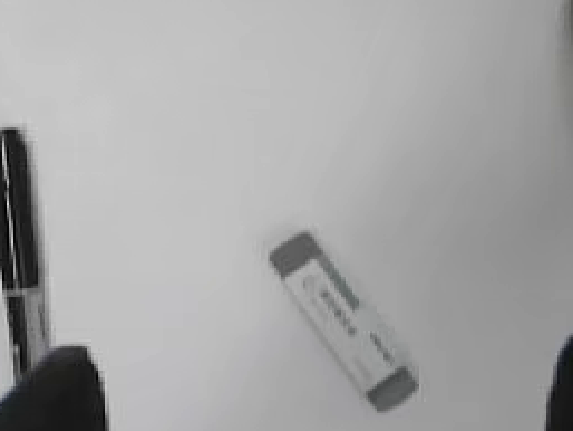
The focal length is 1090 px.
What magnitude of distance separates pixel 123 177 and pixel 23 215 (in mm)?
31

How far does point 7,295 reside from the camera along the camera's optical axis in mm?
327

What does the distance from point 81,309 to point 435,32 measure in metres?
0.137

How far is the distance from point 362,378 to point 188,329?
5.5 centimetres

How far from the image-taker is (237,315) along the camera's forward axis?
1.114 ft

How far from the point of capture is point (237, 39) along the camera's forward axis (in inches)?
13.00

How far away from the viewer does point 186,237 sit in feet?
1.102

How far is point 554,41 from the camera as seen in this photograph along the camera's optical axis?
337 millimetres

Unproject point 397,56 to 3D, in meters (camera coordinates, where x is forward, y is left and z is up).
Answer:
(0.334, -0.034, 0.049)

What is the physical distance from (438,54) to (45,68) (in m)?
0.118

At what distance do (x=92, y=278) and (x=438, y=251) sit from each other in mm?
107

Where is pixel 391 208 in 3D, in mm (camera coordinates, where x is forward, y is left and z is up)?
(339, -33, 2)

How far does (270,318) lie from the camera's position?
0.340m

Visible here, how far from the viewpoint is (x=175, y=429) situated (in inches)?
13.47

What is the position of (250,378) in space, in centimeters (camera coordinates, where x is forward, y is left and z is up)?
(34.2, 1.1, -5.1)

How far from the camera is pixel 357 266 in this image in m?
0.340

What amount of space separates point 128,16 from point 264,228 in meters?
0.075

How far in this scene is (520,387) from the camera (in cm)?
34.8
